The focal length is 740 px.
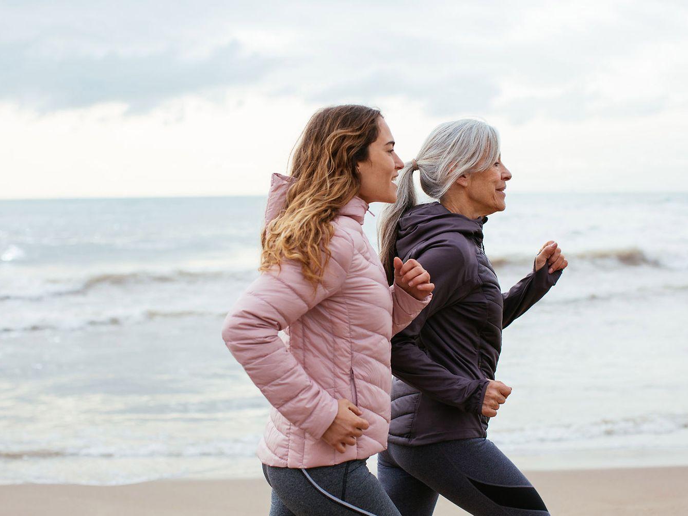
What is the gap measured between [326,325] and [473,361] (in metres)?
0.67

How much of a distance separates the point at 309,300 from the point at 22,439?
178 inches

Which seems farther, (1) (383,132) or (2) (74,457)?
(2) (74,457)

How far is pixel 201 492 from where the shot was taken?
4375 mm

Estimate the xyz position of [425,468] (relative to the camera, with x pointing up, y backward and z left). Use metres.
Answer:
(-0.63, -2.23, -0.25)

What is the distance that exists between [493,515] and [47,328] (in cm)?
1015

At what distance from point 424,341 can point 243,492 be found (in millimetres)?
2535

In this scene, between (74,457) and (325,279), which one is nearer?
(325,279)

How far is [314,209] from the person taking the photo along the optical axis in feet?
5.84

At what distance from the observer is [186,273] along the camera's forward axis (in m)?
16.6

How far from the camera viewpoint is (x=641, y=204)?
37795 millimetres

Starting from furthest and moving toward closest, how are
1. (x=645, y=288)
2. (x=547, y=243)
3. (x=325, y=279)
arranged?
(x=645, y=288) > (x=547, y=243) > (x=325, y=279)

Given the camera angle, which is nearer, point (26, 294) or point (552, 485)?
point (552, 485)

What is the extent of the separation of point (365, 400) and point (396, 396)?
1.84ft

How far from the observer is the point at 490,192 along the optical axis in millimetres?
2427

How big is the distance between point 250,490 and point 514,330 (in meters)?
5.66

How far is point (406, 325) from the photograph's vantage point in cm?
211

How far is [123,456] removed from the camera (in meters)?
5.09

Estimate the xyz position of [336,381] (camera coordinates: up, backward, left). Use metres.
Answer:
(-0.30, -1.79, 0.02)

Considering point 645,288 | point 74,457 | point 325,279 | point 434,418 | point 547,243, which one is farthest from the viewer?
point 645,288

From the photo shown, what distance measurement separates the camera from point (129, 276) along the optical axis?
1632 cm

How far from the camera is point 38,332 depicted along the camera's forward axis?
10.7 m

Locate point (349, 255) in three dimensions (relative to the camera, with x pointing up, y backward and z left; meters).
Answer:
(0.01, -1.76, -0.01)
